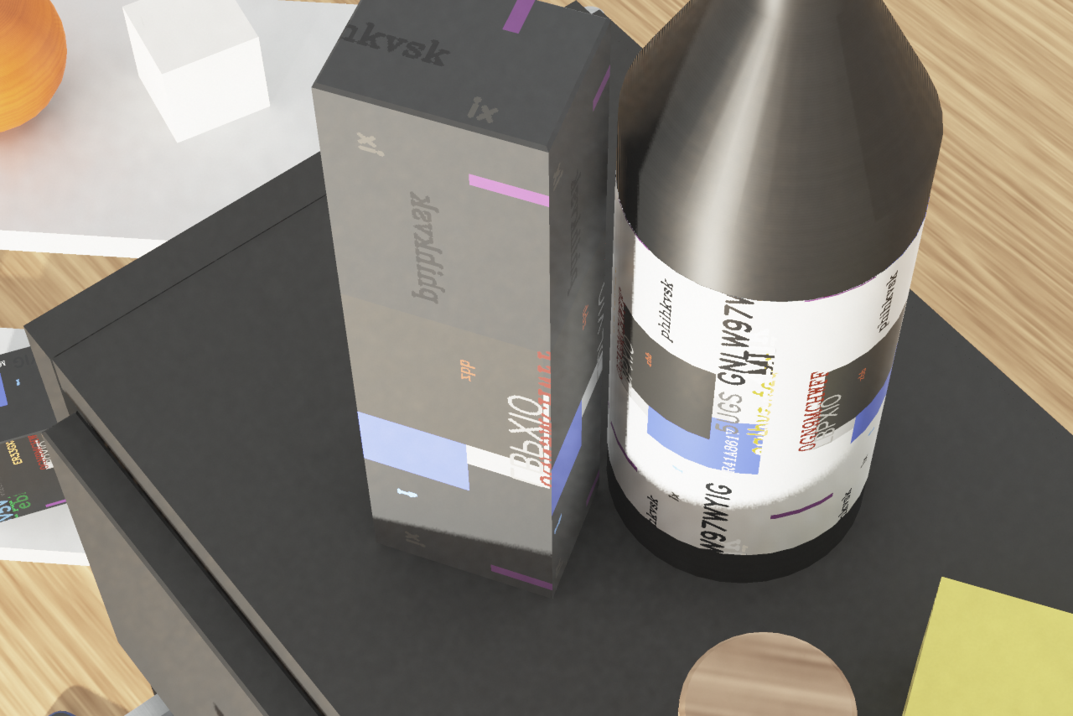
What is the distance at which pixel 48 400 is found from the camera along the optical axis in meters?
1.216

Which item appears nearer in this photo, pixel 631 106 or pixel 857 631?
pixel 631 106

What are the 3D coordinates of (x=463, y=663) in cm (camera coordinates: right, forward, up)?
(-1.8, 55.0, -7.8)

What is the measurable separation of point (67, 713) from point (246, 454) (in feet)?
2.175

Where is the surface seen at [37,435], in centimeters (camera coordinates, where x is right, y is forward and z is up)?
(-27.8, 120.6, -4.3)

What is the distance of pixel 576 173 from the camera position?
44.1 cm

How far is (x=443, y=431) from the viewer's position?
1.675ft

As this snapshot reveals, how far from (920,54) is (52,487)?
2.149 feet

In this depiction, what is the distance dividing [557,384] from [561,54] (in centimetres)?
8.8

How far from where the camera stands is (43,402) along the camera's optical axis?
47.86 inches

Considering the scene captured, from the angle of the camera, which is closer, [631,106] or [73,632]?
[631,106]

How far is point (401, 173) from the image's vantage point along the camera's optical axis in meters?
0.434

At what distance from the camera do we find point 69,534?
1257 millimetres

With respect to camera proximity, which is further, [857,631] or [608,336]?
[608,336]

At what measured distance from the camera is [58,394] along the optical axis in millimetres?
624

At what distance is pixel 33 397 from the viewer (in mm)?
1217

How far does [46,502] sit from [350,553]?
0.733m
